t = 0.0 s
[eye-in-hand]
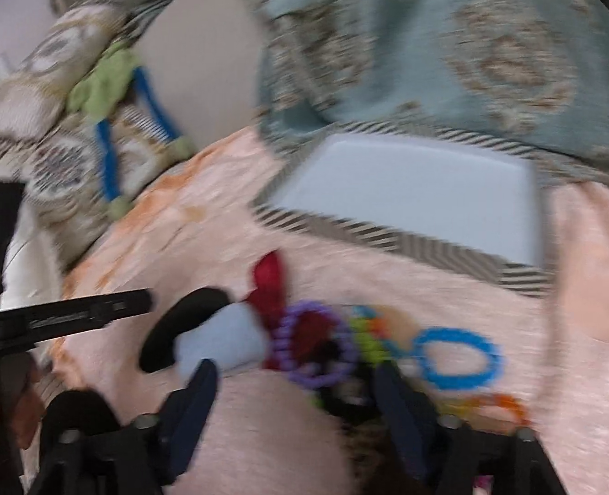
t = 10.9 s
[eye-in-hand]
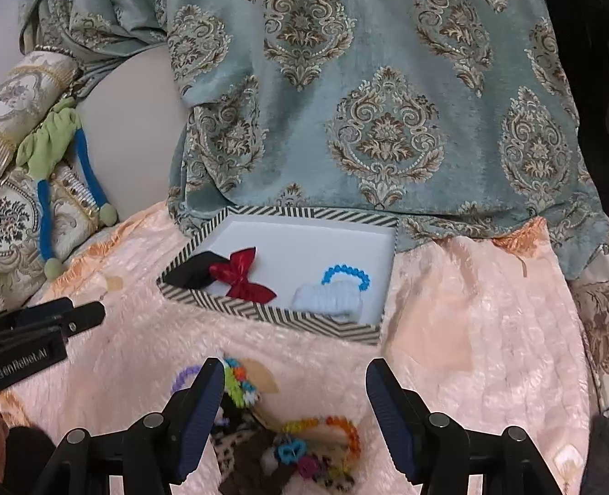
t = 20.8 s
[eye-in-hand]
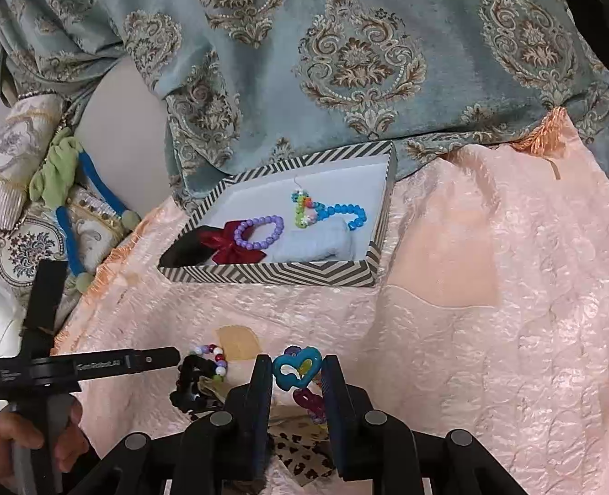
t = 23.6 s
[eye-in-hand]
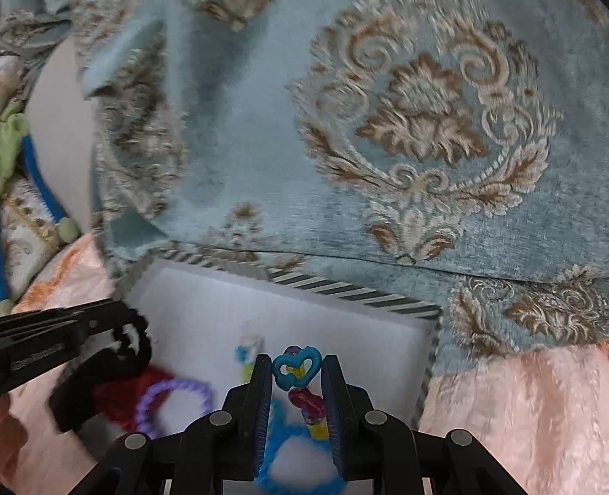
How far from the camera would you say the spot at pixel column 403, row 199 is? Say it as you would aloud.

twenty-two centimetres

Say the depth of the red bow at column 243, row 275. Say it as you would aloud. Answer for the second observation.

thirty-nine centimetres

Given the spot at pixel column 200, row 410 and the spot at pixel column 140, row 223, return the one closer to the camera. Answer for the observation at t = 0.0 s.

the spot at pixel column 200, row 410

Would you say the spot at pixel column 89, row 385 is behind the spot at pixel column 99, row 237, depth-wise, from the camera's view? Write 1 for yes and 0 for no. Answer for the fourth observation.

0

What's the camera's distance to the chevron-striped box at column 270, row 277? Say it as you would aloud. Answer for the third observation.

thirty centimetres

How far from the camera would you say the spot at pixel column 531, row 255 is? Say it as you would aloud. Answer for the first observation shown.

twenty-one centimetres

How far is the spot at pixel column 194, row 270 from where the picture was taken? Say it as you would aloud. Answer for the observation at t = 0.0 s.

thirty-two centimetres

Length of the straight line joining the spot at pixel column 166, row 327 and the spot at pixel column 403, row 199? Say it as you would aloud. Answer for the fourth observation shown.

twenty-six centimetres

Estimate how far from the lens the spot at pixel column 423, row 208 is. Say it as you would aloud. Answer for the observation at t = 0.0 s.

thirty centimetres

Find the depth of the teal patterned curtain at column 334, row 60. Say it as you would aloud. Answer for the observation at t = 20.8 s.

thirty-nine centimetres

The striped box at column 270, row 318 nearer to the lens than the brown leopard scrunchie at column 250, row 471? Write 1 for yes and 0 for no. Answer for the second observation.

0

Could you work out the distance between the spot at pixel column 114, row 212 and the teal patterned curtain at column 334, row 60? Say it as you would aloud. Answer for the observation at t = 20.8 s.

eighty-four centimetres

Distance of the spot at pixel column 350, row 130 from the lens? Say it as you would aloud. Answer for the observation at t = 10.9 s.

forty-eight centimetres

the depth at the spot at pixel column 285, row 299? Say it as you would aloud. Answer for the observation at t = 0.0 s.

twenty-four centimetres

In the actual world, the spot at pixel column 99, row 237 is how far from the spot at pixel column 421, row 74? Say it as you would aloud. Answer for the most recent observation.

forty-seven centimetres

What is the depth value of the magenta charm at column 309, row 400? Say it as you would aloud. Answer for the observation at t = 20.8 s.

eleven centimetres

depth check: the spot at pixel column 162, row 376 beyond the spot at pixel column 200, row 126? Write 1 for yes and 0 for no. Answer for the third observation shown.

0

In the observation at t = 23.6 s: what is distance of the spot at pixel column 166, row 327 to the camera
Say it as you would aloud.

twenty-six centimetres

